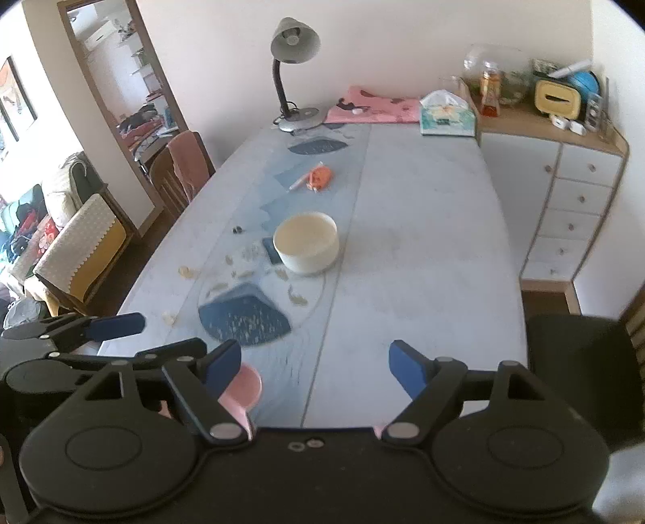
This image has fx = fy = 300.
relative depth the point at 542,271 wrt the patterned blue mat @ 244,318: 22in
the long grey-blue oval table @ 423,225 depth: 22in
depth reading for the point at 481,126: 28in
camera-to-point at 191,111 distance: 48in
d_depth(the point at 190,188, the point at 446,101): 23in
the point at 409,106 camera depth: 35in
